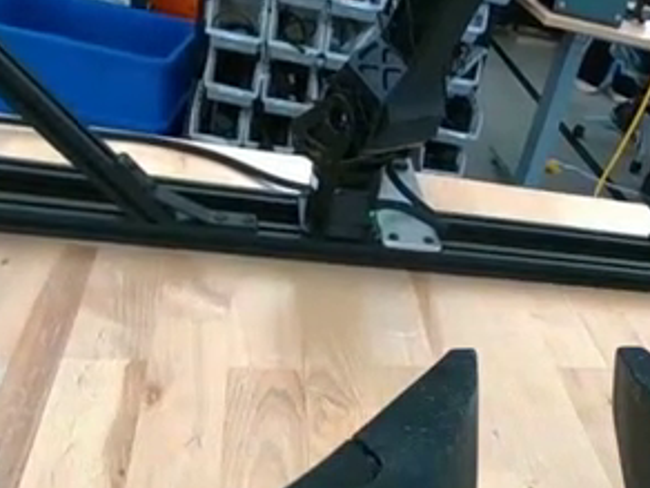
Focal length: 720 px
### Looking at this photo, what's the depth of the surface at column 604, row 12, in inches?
80.3

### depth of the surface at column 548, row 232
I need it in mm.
647

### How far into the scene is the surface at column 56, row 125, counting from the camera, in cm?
51.3

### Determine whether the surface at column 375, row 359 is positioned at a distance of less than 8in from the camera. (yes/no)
No

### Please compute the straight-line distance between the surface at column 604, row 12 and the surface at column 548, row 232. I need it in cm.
167.5

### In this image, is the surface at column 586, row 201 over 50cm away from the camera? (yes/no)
Yes

